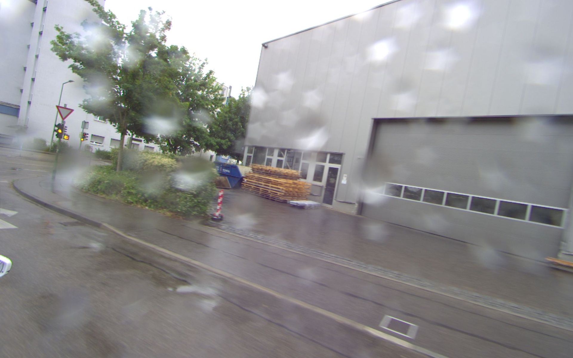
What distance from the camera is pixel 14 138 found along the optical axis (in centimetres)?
3816

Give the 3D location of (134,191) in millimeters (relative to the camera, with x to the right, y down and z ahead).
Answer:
(-5099, 159, 9777)

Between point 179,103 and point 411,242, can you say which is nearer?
point 411,242

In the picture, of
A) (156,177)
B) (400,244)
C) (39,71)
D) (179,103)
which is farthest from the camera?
(39,71)

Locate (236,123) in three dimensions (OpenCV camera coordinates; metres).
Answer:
(-5.02, -6.00, 28.69)

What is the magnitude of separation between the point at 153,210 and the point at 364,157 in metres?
10.7

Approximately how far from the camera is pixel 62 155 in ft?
116

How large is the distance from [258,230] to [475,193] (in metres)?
9.50

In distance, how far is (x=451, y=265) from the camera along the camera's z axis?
7385 millimetres

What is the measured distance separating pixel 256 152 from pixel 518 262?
2132 cm

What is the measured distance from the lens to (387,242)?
9.22 m

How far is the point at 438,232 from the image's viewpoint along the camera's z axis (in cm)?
1303

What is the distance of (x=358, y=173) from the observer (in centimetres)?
1580

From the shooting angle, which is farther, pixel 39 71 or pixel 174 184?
pixel 39 71

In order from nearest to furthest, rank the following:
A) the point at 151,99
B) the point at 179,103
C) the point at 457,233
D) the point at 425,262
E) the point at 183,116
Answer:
the point at 425,262, the point at 457,233, the point at 151,99, the point at 179,103, the point at 183,116

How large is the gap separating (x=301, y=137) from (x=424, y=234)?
9753mm

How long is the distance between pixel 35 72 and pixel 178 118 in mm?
28497

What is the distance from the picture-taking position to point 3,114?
37.3 meters

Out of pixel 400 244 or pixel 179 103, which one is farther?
pixel 179 103

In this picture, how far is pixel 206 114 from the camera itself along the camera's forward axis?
88.8 feet

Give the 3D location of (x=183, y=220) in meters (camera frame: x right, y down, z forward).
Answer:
(-2.91, 0.91, 8.18)

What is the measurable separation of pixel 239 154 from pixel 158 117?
544 inches

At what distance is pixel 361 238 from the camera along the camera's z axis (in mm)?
9259
